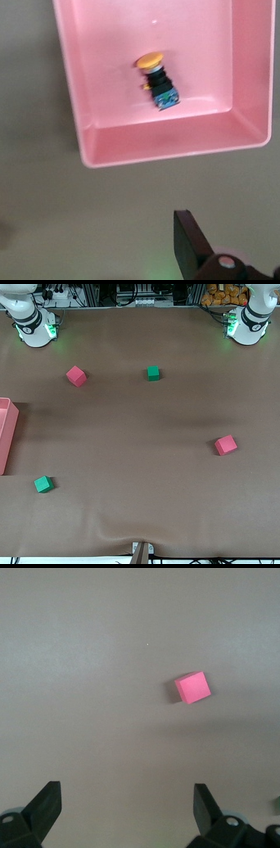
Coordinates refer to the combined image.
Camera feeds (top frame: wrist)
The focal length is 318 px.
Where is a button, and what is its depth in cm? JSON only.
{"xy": [157, 79], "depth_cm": 44.8}
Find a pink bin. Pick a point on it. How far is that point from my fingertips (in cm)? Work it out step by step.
Where the fingertips would meet: pixel (81, 216), depth ≈ 16.4 cm
Pink bin: pixel (165, 149), depth ≈ 42.6 cm
Forward = object depth - fingertip depth = 42.6 - 16.4 = 26.2 cm
Right of the fingertips ≈ 9.7 cm
Down from the fingertips ≈ 0.5 cm
Distance = √(forward² + right² + down²) = √(26.2² + 9.7² + 0.5²) = 27.9 cm
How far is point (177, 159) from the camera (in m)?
0.524
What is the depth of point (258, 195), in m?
0.546
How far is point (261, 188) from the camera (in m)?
0.542
